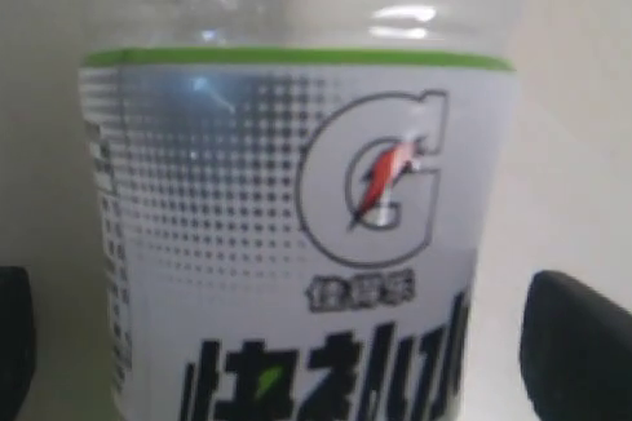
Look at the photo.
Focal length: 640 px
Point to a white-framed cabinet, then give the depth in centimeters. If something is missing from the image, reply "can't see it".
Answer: can't see it
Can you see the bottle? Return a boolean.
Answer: True
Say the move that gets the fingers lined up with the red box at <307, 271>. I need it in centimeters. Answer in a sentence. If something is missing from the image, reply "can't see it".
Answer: can't see it
